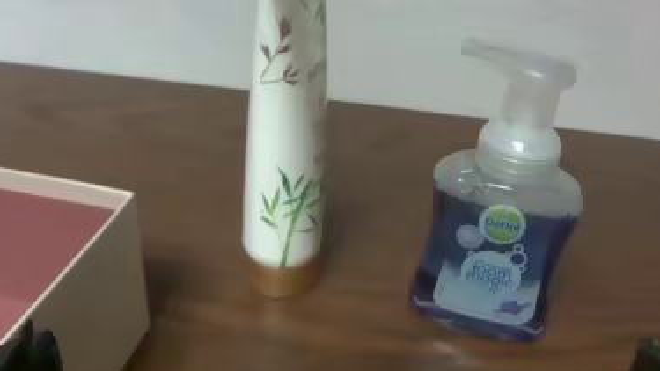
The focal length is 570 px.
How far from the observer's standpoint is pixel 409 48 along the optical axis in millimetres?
567

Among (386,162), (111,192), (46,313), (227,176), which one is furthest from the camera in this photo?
(386,162)

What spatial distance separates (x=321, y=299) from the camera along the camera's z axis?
35.5cm

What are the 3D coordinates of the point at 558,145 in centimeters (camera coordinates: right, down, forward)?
(11.6, -2.1, 28.5)

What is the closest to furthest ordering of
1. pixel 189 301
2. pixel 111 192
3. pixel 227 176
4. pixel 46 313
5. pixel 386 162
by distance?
pixel 46 313 → pixel 111 192 → pixel 189 301 → pixel 227 176 → pixel 386 162

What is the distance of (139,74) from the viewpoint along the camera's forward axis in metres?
0.627

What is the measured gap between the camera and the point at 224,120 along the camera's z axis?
0.555 metres

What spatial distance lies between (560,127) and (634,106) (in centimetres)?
7.3

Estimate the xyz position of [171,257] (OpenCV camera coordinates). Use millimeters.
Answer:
(-103, 47, 377)

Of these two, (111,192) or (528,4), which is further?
(528,4)

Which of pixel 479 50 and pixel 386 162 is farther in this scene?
pixel 479 50

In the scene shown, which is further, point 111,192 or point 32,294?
point 32,294

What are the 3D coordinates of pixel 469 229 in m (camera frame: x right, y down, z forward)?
(0.075, 0.023, 0.306)

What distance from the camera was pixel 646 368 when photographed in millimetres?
90

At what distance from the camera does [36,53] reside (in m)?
0.632

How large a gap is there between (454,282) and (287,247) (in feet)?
0.323

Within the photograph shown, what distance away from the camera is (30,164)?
461mm

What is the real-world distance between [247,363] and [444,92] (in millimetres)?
375

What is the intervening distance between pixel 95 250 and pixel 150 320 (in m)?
0.098

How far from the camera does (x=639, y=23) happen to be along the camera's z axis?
20.54 inches

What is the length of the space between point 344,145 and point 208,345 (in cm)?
26.1

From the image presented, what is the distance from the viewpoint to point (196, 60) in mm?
608

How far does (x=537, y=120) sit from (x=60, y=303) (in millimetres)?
225
